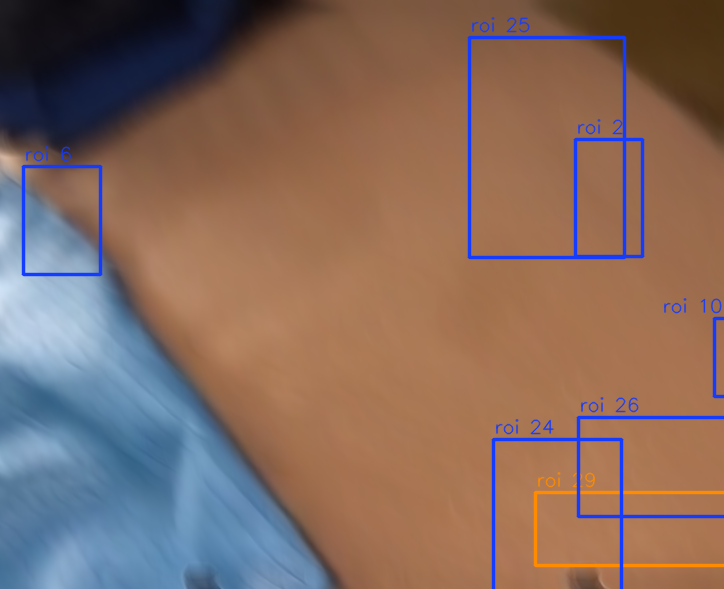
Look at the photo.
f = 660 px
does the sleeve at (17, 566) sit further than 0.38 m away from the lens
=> No.
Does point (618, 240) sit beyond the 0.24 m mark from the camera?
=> No.
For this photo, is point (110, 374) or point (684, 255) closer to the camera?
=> Point (684, 255).
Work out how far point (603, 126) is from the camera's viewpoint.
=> About 0.226 m.
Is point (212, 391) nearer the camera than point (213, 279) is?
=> Yes.
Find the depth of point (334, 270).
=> About 0.221 m.
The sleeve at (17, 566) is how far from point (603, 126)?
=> About 0.256 m.
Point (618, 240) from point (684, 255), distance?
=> About 0.021 m.
